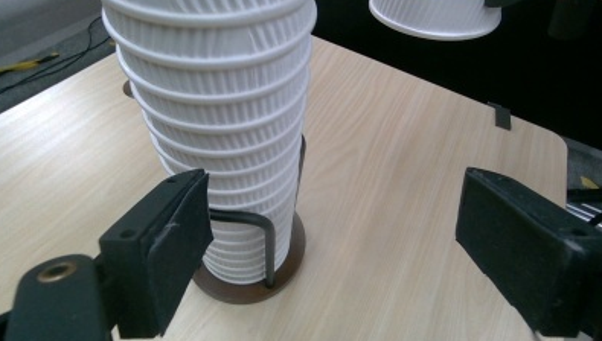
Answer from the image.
> How far is the point at x=208, y=302 from where the picture was taken? [cm] Number only.
27.0
> How far away from the viewer does the point at x=125, y=191 sit? [cm] Number only.
32.6
> Taking depth into account, what's the distance between the point at x=125, y=191 and the point at x=447, y=224? [cm] Number only.
32.7
> What's the distance between the point at x=186, y=224 and the point at x=208, y=302? [cm] Number only.
21.9
> Between the point at x=8, y=253 and the point at x=55, y=265, how far is it? [cm] Number only.
29.8
> Work out how far the point at x=8, y=253 is from the camera's viewpoint. [cm] Number only.
27.8
